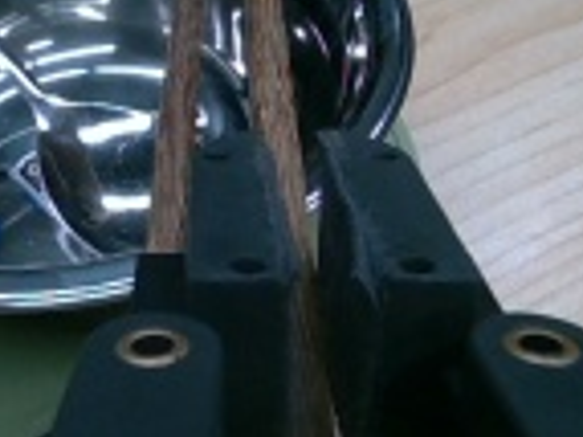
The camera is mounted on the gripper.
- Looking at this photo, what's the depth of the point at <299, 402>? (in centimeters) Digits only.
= 9.0
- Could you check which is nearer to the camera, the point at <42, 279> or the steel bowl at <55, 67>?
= point at <42, 279>
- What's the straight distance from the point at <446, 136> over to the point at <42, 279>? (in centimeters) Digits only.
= 12.5
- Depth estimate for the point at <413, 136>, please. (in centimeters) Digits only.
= 22.6
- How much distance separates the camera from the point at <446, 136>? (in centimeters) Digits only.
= 22.6
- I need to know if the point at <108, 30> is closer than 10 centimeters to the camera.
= no
